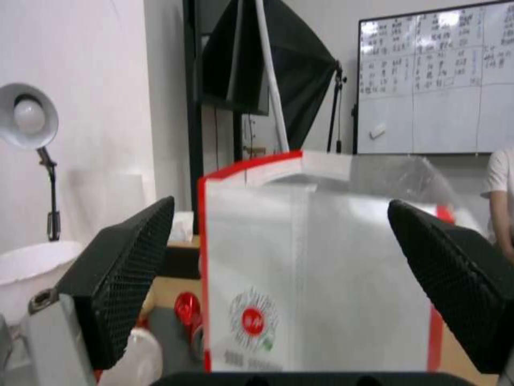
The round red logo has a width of 2 cm.
